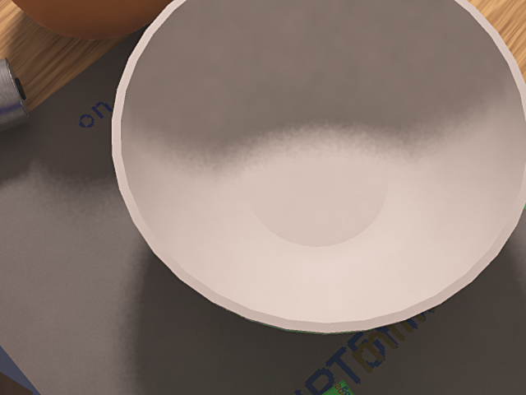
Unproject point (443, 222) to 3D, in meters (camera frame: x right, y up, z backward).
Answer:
(0.065, -0.009, -0.318)

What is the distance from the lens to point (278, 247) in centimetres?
32.6

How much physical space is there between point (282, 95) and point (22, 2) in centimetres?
10.4

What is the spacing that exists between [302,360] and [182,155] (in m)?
0.087

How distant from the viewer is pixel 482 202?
307 millimetres

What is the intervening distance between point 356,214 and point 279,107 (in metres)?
0.053

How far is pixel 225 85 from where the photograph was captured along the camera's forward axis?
340 millimetres

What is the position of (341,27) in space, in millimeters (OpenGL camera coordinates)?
(30, 65, -340)

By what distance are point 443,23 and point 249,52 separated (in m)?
0.074

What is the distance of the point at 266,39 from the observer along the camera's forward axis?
340 millimetres

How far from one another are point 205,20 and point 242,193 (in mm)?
66

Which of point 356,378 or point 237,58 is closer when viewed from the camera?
point 356,378

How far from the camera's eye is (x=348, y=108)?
347mm

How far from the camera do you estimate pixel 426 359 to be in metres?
0.316

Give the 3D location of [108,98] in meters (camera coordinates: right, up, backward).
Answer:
(-0.062, 0.040, -0.354)

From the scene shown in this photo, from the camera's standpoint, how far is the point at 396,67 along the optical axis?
339 millimetres

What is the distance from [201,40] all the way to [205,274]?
8.9 cm

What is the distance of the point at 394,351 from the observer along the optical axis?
317 mm

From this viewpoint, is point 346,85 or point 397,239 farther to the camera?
point 346,85

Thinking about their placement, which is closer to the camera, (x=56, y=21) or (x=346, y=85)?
(x=56, y=21)

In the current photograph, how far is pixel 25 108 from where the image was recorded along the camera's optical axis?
33.8 centimetres
